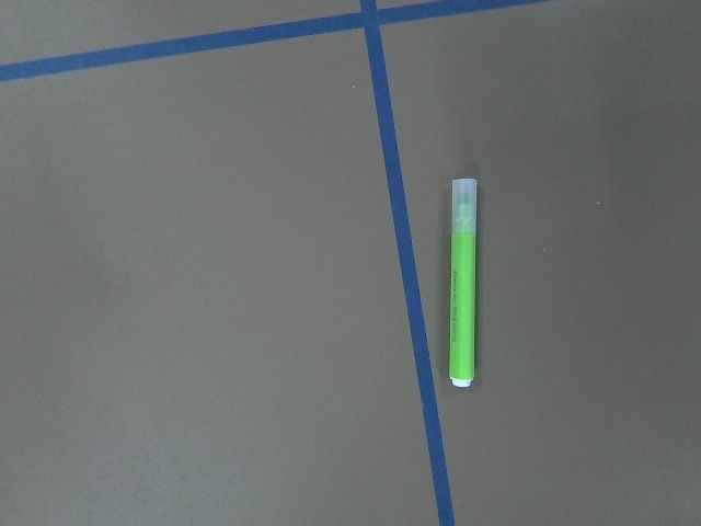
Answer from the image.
1. camera to the spot at (331, 57) distance pls
[millimetres] Roughly is fine. Spell it out.
Three hundred thirty-three millimetres
2. Taking 200 millimetres as the threshold, is the spot at (6, 243) beyond it from the camera? (Y/N)
Y
3. Need depth of the spot at (409, 90) from the camera. [millimetres] Roughly is fine. Spell it out.
Three hundred thirty-five millimetres
4. does the spot at (99, 214) sit further than 200 millimetres away from the lens
(Y/N)
Y
5. What's the straight distance from the spot at (409, 90) over to the spot at (363, 162), in millimetres? Roughly is fine. Spell it out.
Fifty-six millimetres
6. Judge whether the spot at (125, 256) lies more than 240 millimetres away from the camera. (Y/N)
Y
